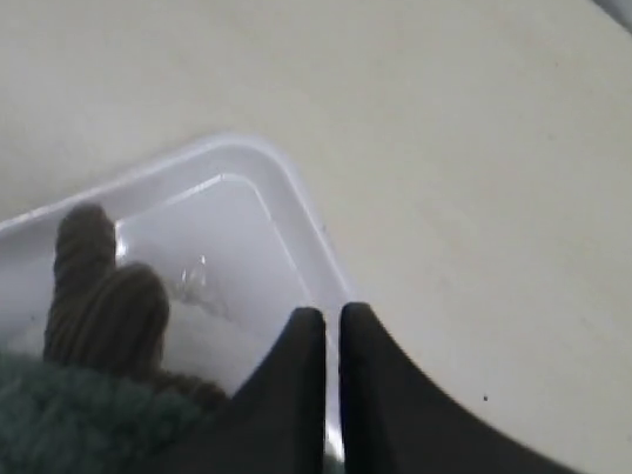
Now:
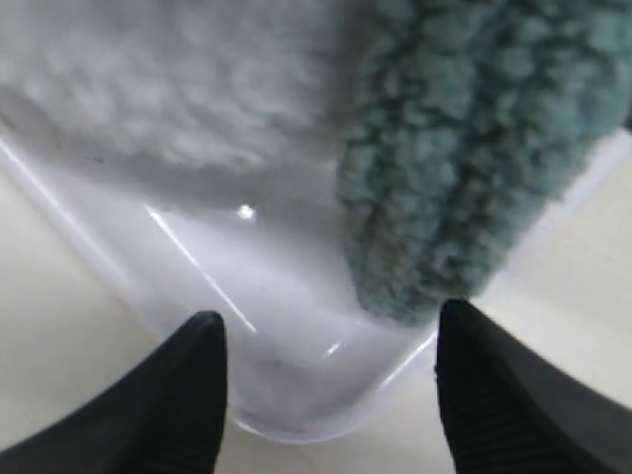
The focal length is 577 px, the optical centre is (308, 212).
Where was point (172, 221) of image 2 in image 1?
out of view
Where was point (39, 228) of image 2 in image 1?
out of view
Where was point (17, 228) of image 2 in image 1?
out of view
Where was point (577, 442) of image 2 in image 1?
on the gripper
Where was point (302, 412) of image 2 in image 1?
out of view
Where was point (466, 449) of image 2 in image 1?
on the gripper
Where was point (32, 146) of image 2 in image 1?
out of view
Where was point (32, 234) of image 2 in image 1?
out of view
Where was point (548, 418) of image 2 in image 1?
on the gripper
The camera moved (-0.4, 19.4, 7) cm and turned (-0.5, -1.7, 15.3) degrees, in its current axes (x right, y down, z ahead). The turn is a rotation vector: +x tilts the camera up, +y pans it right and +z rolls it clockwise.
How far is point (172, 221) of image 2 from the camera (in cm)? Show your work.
Same point in image 1: out of view, so can't triangulate
Depth by eye ≈ 16.7 cm
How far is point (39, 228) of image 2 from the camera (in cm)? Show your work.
Same point in image 1: out of view, so can't triangulate
Depth by eye ≈ 15.9 cm
